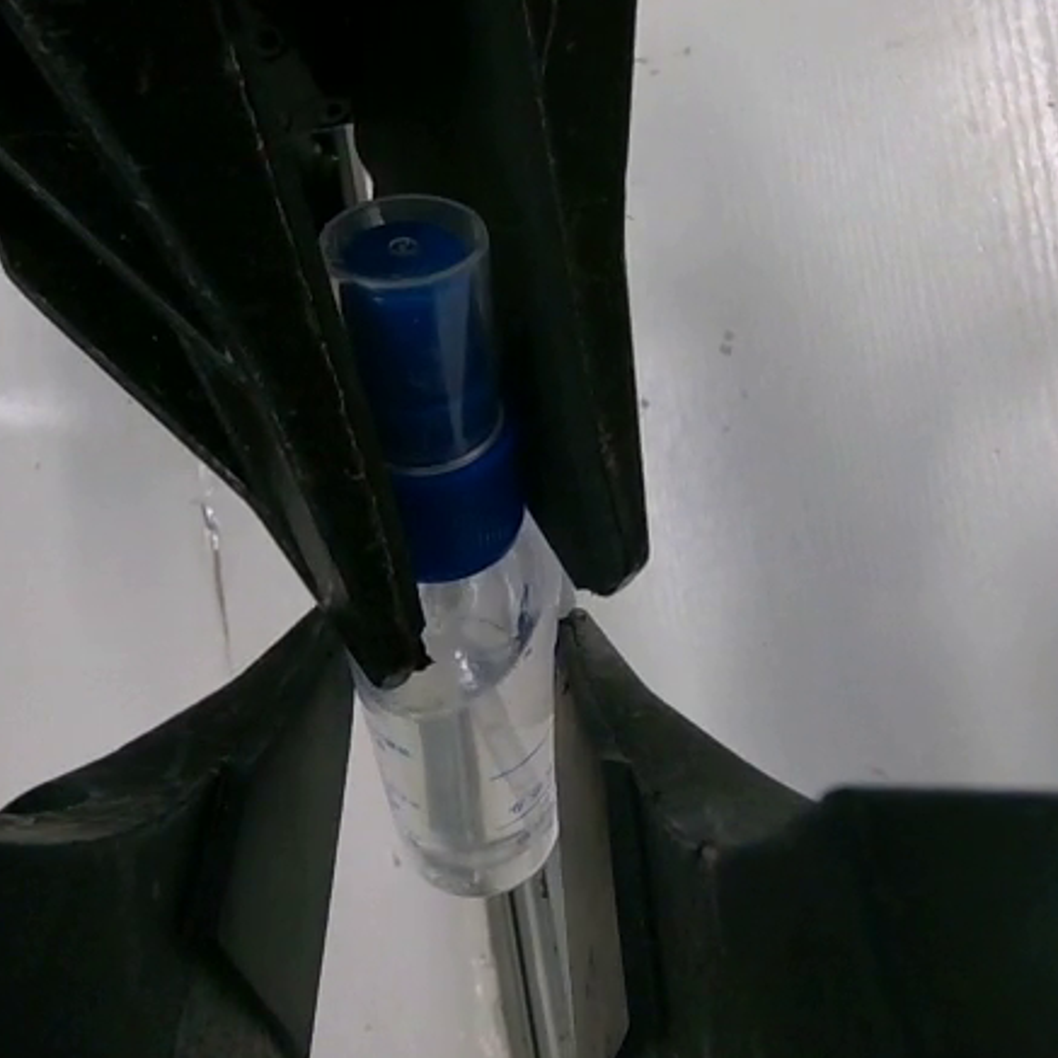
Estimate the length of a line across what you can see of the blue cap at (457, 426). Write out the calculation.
Actual size ≈ 4.4 cm
Endpoints: (392, 197), (495, 560)
Size in pixels = √((495 − 392)² + (560 − 197)²) = 377 px
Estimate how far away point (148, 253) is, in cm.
10.1
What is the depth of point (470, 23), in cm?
9.6
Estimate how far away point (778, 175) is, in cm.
35.0
